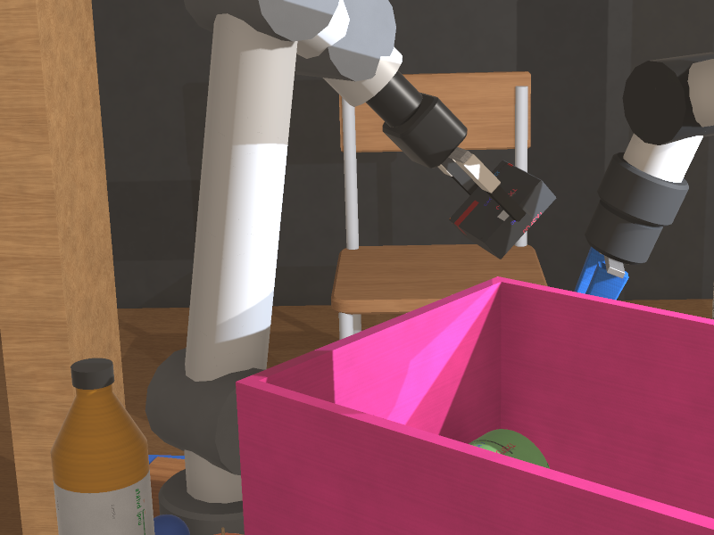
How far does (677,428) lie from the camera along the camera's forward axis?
3.258 feet

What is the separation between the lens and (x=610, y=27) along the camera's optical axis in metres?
3.831

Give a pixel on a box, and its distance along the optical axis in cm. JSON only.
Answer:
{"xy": [492, 217], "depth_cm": 131.7}

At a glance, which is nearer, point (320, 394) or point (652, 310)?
point (320, 394)

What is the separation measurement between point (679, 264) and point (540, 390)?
3069 mm

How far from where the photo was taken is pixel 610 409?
1030 millimetres

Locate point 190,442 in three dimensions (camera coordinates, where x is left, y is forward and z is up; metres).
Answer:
(0.138, 1.095, -0.146)

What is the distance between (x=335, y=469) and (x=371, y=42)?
52.0 centimetres

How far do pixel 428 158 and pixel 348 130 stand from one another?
1.651m

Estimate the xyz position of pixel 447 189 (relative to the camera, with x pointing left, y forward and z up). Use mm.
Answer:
(-274, 3983, 236)

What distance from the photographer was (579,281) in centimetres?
126.8

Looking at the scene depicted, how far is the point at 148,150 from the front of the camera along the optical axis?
398.3 centimetres

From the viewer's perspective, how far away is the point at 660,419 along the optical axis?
100.2cm

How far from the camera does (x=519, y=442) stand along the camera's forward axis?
3.344 ft

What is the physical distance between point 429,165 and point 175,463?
1.247ft

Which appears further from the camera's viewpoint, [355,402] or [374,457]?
[355,402]

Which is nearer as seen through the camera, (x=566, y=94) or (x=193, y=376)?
(x=193, y=376)

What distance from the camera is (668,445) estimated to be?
1002 mm
